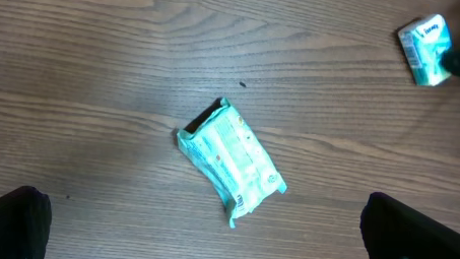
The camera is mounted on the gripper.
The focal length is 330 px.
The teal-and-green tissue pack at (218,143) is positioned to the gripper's right.
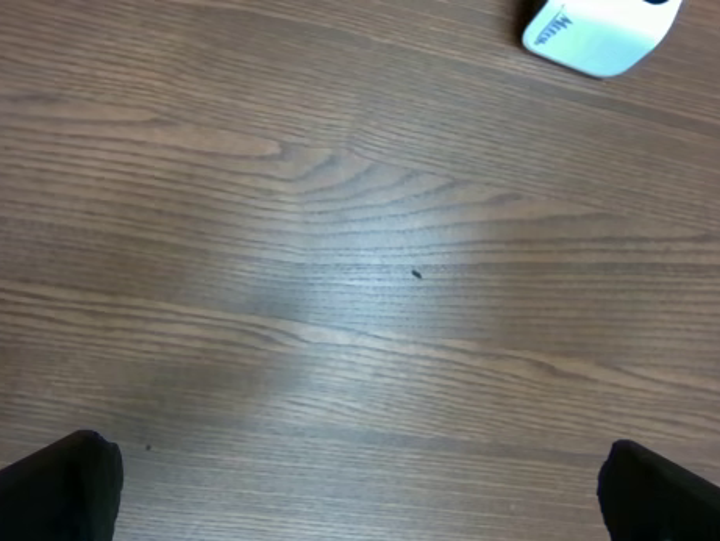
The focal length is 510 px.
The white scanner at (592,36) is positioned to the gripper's right.
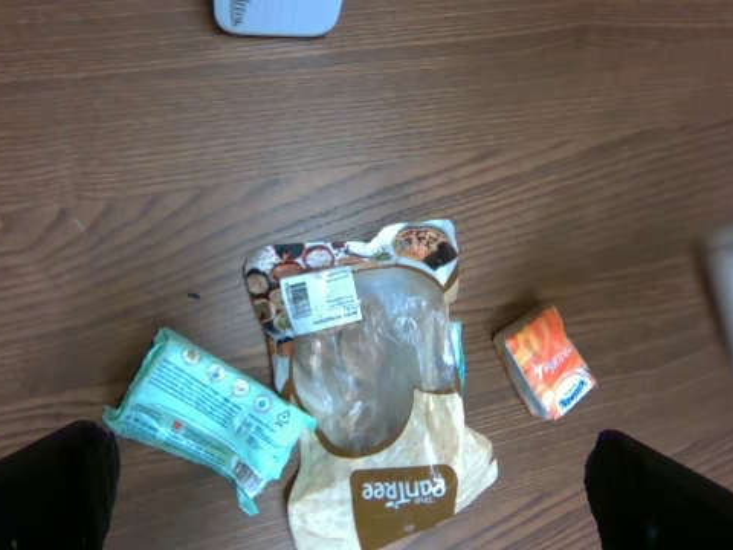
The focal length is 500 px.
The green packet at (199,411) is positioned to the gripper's left.
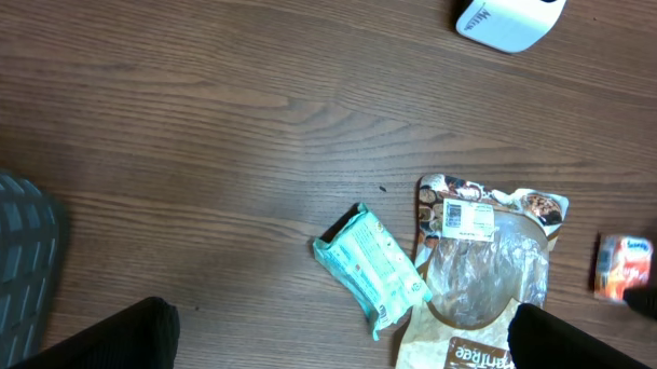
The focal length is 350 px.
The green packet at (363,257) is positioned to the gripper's right.
